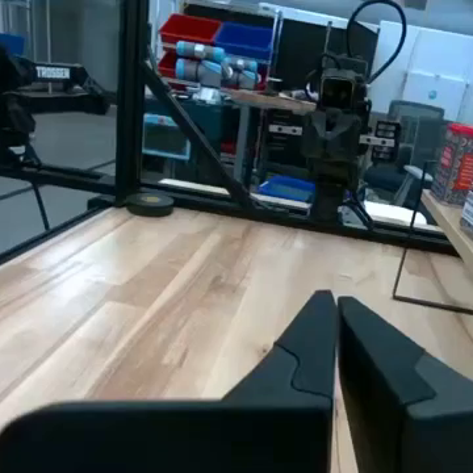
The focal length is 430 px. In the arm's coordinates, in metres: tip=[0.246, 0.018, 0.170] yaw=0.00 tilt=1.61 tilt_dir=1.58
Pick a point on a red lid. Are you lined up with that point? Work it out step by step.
Red lid: pixel (471, 130)
Where the gripper would land if it went straight down: below the picture
Offset right in the picture ≈ 0.160 m
Offset up in the picture ≈ 0.344 m
Picture right, in the arm's axes = (cos(yaw), sin(yaw)) = (cos(0.00), sin(0.00)) = (1.000, 0.000)
Picture up, in the arm's axes = (-sin(yaw), cos(yaw)) = (0.000, 1.000)
Move = offset right × picture right + offset up × picture up = 0.160 × (1.000, 0.000) + 0.344 × (0.000, 1.000) = (0.160, 0.344) m
Goal = tip + move = (0.246, 0.018) + (0.160, 0.344) = (0.406, 0.362) m
Length of the move = √(0.160² + 0.344²) = 0.379 m
Lined up (within 0.02 m)? 0.379 ≥ 0.02, so no
